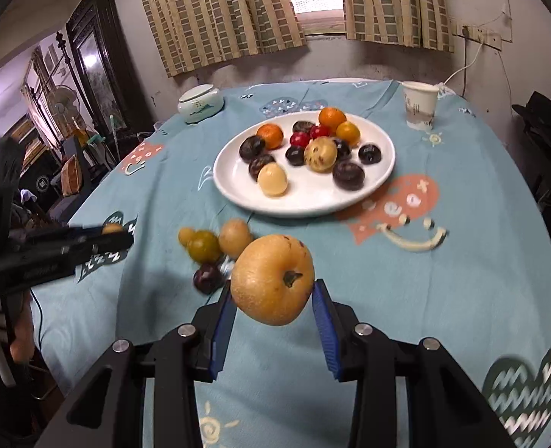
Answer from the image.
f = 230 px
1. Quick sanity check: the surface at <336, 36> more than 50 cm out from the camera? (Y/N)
Y
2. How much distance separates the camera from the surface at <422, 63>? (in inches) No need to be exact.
28 in
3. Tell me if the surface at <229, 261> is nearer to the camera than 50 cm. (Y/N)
Y
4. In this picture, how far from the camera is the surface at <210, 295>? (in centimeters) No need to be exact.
22 cm
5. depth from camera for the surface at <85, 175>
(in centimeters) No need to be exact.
159 cm
